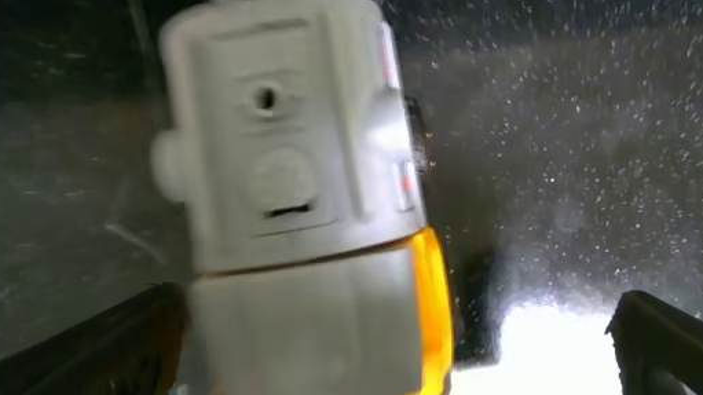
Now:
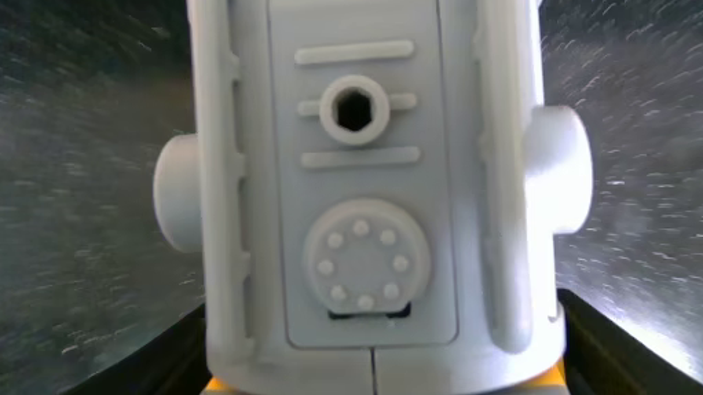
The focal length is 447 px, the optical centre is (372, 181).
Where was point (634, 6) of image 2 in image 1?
[555, 4]
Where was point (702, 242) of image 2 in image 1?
[638, 232]
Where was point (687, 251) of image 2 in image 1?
[624, 242]
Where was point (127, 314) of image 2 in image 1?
hidden
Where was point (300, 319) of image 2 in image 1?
moved
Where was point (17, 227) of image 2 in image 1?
out of view
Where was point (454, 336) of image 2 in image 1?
moved
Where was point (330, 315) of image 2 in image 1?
moved
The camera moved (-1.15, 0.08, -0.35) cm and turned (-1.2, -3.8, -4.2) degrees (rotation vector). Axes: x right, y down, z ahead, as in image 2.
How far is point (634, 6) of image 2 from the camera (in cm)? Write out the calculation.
Match in image 1: (555, 4)
Lens distortion: small
Without the rotation = (555, 4) rotated by (1.2, 3.8, 4.2) degrees = (606, 3)
Shift in x = 606 - 634 = -28 px
Pixels from centre = 606 - 372 = 234 px
Depth = (focal length · move right - pixels from centre · move ahead) / shift = (447 · (-1.15) - 234 · (-0.35)) / (-28) = (-514.05 - (-81.9)) / (-28) = -432.15 / (-28) = 15.4 cm
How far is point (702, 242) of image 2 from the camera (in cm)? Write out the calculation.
Match in image 1: (638, 232)
Lens distortion: small
Without the rotation = (638, 232) rotated by (1.2, 3.8, 4.2) degrees = (675, 246)
Shift in x = 675 - 702 = -27 px
Pixels from centre = 675 - 372 = 303 px
Depth = (focal length · move right - pixels from centre · move ahead) / shift = (447 · (-1.15) - 303 · (-0.35)) / (-27) = (-514.05 - (-106.05)) / (-27) = -408 / (-27) = 15.1 cm
